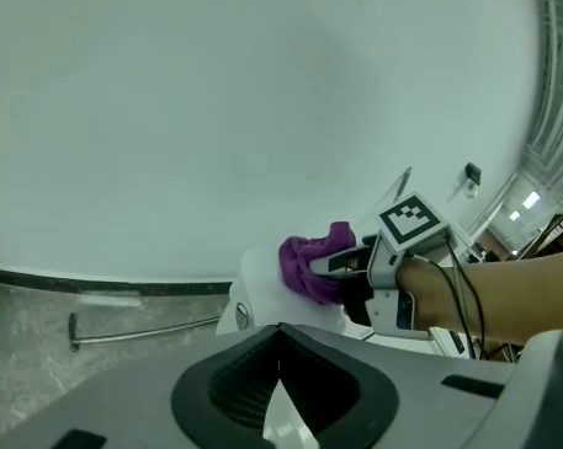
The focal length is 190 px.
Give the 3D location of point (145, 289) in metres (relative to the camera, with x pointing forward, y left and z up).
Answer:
(0.551, 0.488, -0.235)

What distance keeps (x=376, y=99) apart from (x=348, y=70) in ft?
0.406

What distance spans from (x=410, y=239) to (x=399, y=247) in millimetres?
15

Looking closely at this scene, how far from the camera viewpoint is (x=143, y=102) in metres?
0.241

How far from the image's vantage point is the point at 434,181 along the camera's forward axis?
0.830 meters

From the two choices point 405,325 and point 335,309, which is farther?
point 335,309

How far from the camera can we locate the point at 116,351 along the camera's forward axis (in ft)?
1.254

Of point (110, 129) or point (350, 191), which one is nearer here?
point (110, 129)

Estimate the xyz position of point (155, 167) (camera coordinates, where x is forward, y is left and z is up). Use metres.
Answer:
(0.330, 0.259, 0.120)

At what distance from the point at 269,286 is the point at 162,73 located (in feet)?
1.272

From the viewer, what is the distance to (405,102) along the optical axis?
0.446 m

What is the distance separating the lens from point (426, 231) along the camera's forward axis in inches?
6.15

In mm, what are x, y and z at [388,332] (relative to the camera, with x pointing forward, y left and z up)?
(146, -102, -101)

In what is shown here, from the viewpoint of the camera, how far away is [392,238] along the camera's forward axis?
0.176 meters

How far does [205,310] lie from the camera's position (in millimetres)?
667

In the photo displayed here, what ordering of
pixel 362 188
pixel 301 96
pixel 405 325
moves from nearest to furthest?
pixel 405 325
pixel 301 96
pixel 362 188

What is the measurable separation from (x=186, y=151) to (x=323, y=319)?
39.8cm

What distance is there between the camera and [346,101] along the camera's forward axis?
1.285ft

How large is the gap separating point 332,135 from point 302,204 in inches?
8.81

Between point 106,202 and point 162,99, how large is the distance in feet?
0.864

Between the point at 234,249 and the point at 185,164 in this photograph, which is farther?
the point at 234,249

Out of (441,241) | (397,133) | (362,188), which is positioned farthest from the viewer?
(362,188)

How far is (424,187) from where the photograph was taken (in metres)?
0.825
